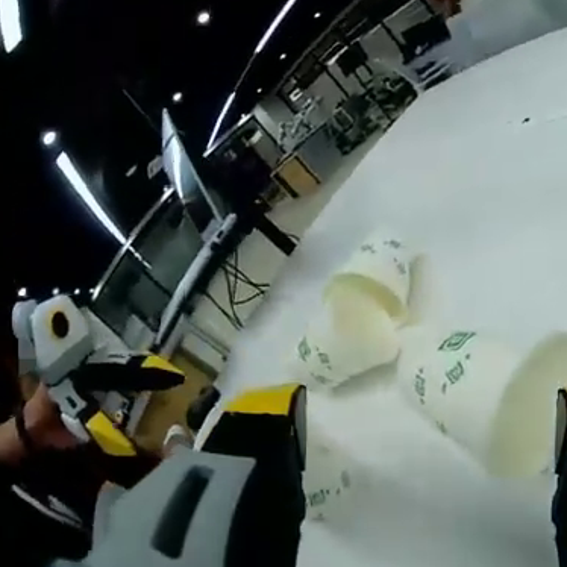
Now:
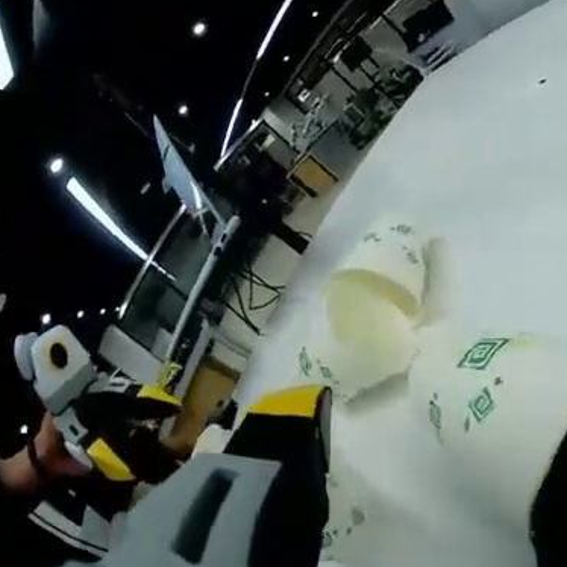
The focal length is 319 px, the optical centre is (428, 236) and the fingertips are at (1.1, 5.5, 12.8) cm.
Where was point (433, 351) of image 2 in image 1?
[416, 343]
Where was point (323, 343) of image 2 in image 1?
[323, 332]
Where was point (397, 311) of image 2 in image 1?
[384, 313]
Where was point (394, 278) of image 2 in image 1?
[386, 284]
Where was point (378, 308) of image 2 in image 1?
[368, 309]
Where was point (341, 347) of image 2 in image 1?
[338, 338]
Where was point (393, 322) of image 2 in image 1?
[380, 321]
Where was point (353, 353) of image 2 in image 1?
[347, 344]
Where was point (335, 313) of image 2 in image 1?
[334, 310]
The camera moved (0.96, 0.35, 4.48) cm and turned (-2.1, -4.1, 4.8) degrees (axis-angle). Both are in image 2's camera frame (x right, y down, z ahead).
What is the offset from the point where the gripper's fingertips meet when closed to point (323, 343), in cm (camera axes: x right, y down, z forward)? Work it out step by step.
In image 1: (323, 332)
Lens distortion: noticeable, but triangulation still works here
Without the rotation = (323, 332) rotated by (2.1, 4.1, -4.8) degrees = (356, 325)
Shift in x = 356 - 323 = 33 px
Pixels from centre = 356 - 428 = -72 px
Depth = (focal length * move right - pixels from centre * move ahead) / shift = (319 * 0.96 - (-72) * 4.48) / 33 = (306.24 - (-322.56)) / 33 = 628.8 / 33 = 19.1 cm
Right of the camera ~ -6.8 cm
Down from the camera ~ 7.0 cm
Offset = (right, down, depth) - fingertips = (-6.8, 7.0, 19.1) - (1.1, 5.5, 12.8) = (-7.9, 1.5, 6.3) cm
Between the fingers? no
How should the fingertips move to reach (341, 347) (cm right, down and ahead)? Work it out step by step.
In image 1: (338, 338)
Lens distortion: small
Without the rotation = (338, 338) rotated by (2.1, 4.1, -4.8) degrees = (371, 330)
Shift in x = 371 - 341 = 30 px
Pixels from centre = 371 - 428 = -57 px
Depth = (focal length * move right - pixels from centre * move ahead) / shift = (319 * 0.96 - (-57) * 4.48) / 30 = (306.24 - (-255.36)) / 30 = 561.6 / 30 = 18.7 cm
Right of the camera ~ -5.5 cm
Down from the camera ~ 7.0 cm
Offset = (right, down, depth) - fingertips = (-5.5, 7.0, 18.7) - (1.1, 5.5, 12.8) = (-6.6, 1.5, 5.9) cm
Between the fingers? no
